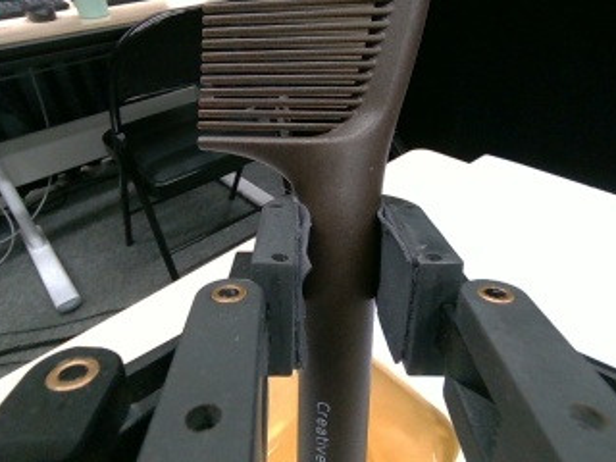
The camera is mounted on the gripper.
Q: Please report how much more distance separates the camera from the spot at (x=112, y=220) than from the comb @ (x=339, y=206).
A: About 144.3 centimeters.
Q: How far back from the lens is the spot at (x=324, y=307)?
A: About 9.6 centimeters.
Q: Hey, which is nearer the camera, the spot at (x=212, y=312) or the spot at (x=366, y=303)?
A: The spot at (x=212, y=312).
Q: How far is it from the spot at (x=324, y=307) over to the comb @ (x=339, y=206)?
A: About 2.4 centimeters.
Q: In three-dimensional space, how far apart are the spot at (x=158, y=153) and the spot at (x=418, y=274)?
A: About 106.7 centimeters.
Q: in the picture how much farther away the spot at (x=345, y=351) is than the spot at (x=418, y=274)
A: About 2.3 centimeters.
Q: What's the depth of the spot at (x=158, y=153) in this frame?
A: About 104.6 centimeters.
